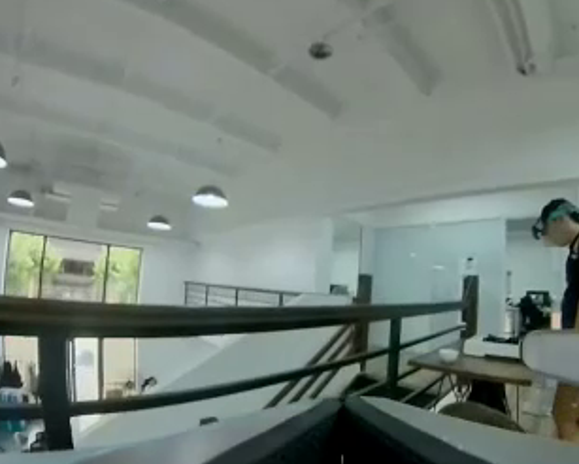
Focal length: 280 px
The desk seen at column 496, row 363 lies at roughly 44 inches from the camera.
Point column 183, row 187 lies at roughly 252 inches from the camera.
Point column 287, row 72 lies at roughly 136 inches from the camera.
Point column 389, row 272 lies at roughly 196 inches from the camera.
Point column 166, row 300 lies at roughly 257 inches from the camera.
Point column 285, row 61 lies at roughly 129 inches from the camera.
